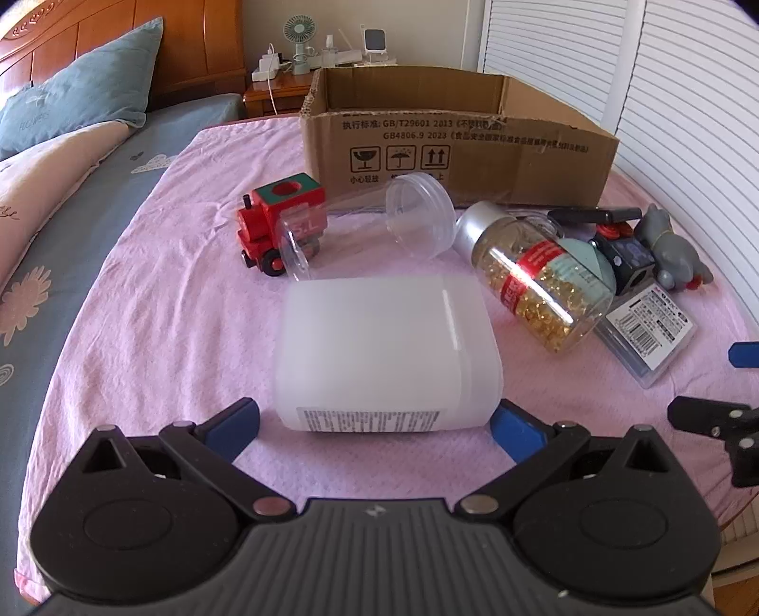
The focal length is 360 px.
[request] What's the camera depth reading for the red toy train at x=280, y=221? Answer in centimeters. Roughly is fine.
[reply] Looks like 17 centimeters.
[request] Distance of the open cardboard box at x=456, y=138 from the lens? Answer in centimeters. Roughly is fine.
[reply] It's about 21 centimeters away.
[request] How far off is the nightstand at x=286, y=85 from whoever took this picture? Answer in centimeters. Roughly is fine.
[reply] About 77 centimeters.
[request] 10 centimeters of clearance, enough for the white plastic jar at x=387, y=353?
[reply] yes
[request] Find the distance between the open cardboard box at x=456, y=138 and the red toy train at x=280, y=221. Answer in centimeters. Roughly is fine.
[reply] My estimate is 13 centimeters.
